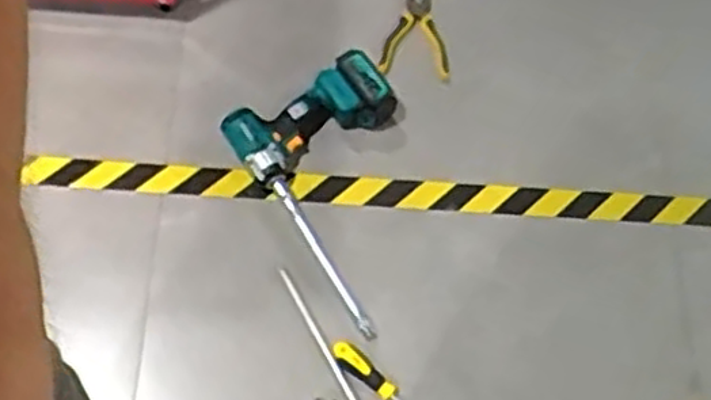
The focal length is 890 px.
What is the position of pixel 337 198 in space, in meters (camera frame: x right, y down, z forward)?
(-0.028, -0.002, 1.352)

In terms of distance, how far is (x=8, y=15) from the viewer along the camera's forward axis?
252 mm

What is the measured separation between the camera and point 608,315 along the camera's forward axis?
127.4 centimetres

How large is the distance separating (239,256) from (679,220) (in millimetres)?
668

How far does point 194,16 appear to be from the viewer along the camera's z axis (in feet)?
4.736

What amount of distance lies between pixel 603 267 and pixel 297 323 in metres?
0.445

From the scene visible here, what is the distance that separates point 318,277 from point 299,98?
0.278 meters

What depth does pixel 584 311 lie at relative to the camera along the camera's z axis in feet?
4.224

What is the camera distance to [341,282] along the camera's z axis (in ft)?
4.265

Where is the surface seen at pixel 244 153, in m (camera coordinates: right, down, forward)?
(-0.167, -0.070, 1.339)

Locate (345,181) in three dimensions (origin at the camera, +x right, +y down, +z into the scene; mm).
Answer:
(-16, -29, 1364)

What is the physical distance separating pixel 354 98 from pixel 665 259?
1.655 feet

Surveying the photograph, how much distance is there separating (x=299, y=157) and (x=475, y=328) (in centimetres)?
36.6

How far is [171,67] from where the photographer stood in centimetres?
145.2

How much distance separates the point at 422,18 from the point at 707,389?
70.0 centimetres

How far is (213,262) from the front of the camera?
1312mm

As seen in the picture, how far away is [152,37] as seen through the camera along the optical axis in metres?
1.450

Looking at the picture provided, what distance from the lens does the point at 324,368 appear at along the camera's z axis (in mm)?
1244

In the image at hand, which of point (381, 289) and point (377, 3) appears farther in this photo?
point (377, 3)

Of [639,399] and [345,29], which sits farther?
[345,29]
